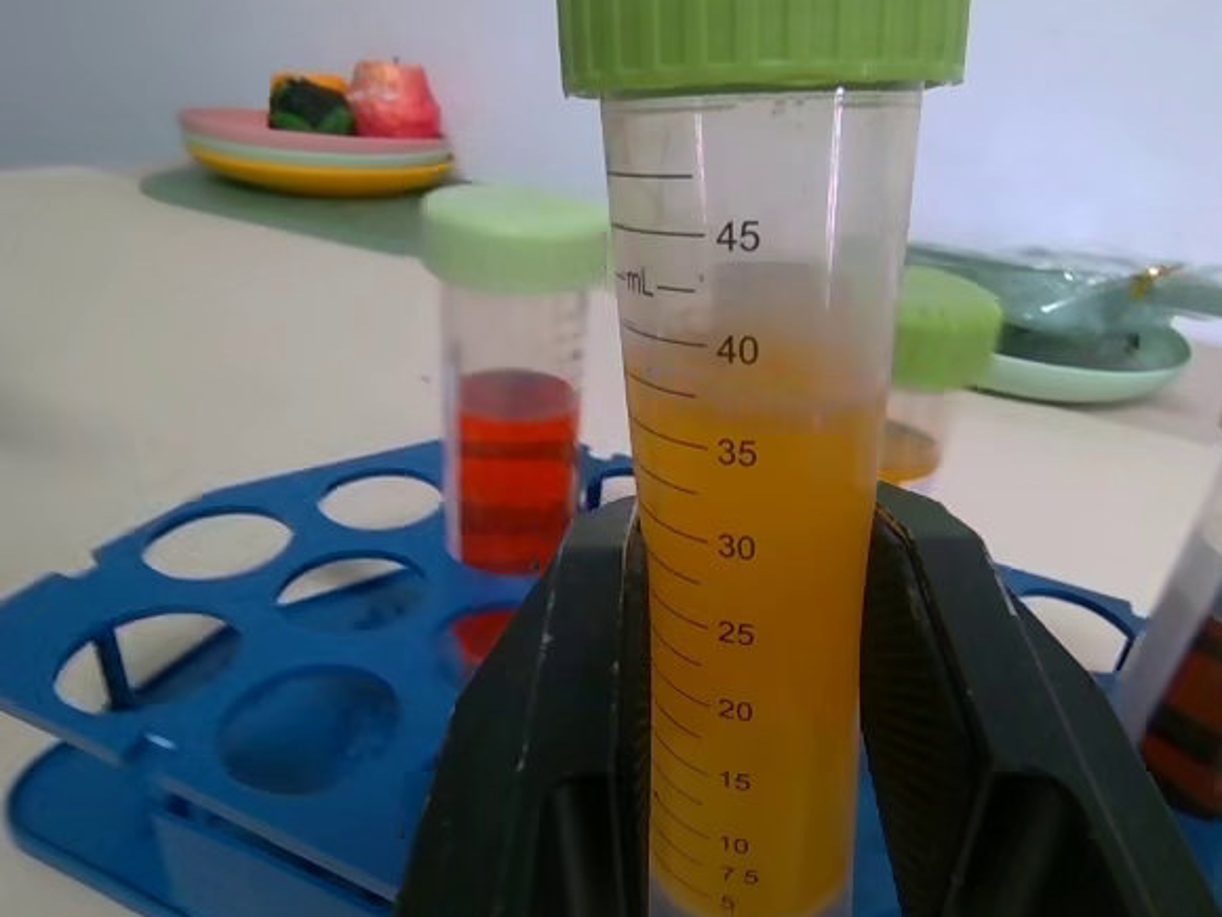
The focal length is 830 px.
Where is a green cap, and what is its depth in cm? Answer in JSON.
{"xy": [643, 26], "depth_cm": 6.1}
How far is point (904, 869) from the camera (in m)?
0.072
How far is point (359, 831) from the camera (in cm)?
12.1
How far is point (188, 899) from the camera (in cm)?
13.8
